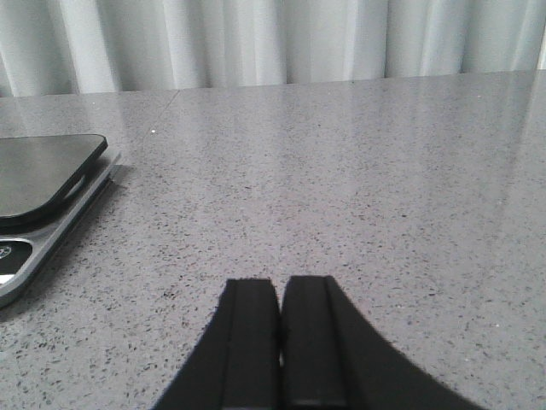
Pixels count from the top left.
* **farther-by the point at <283, 42> vs the point at <275, 321> (cm):** 56.4
* **farther-by the point at <131, 198> vs the point at <56, 377> (cm):** 15.1
* **farther-by the point at <502, 235> vs the point at <387, 352> (cm):** 20.1
* **the point at <68, 32> depth from viewpoint (cm):** 64.4
